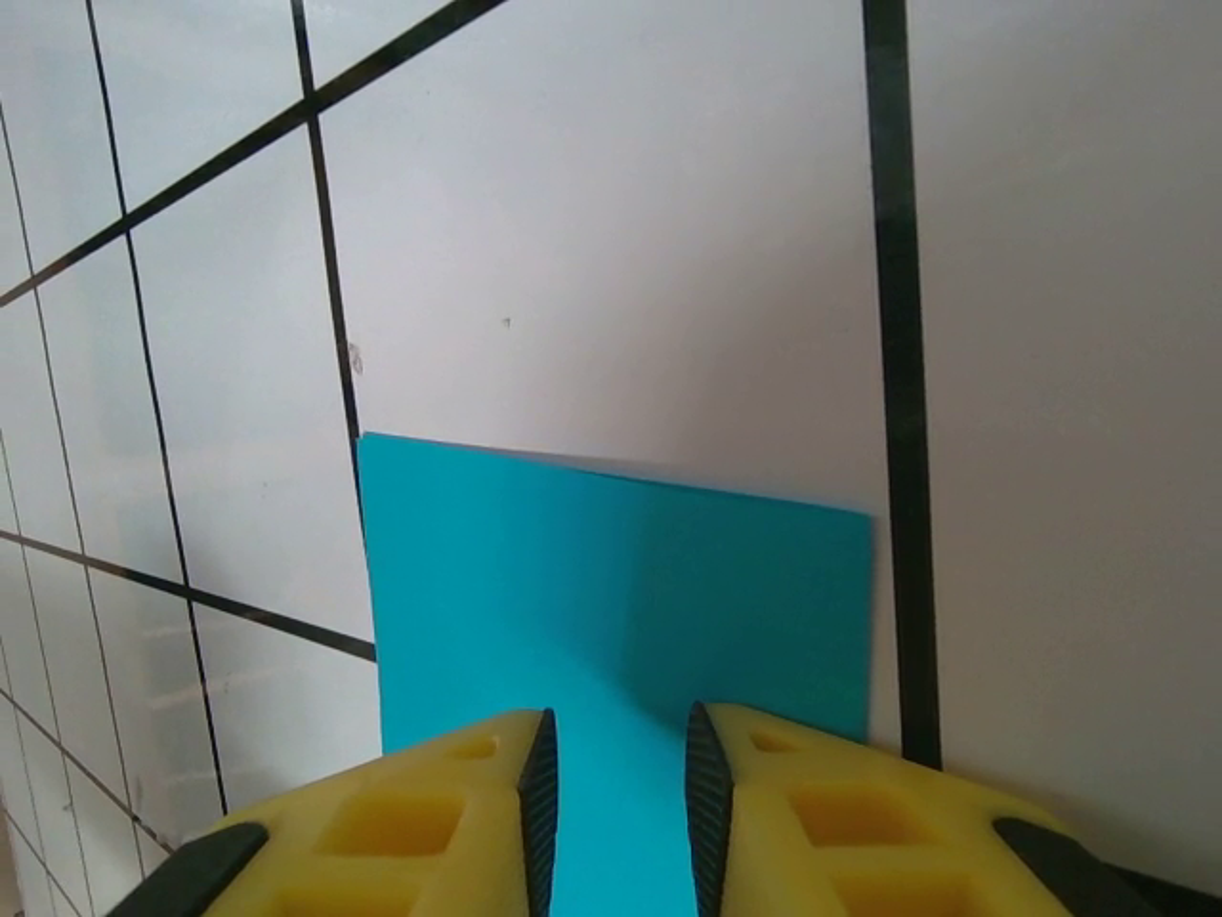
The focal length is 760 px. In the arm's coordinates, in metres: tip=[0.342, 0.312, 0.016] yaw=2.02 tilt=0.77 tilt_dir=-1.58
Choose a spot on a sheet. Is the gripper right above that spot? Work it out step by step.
Sheet: at (611, 593)
Spot straight below the gripper: (662, 723)
Error right in the picture ~ -0.007 m
Error up in the picture ~ 0.017 m
Picture right, in the arm's axes = (cos(yaw), sin(yaw)) = (cos(2.02), sin(2.02)) = (-0.434, 0.901)
Picture up, in the arm's axes = (-sin(yaw), cos(yaw)) = (-0.901, -0.434)
Move = error right * picture right + error up * picture up = -0.007 * (-0.434, 0.901) + 0.017 * (-0.901, -0.434) = (-0.012, -0.014) m
Goal = tip + move = (0.342, 0.312) + (-0.012, -0.014) = (0.330, 0.298) m
Distance to move = sqrt((-0.012)**2 + (-0.014)**2) = 0.018 m
Lined up (within 0.02 m)? 0.018 < 0.02, so yes
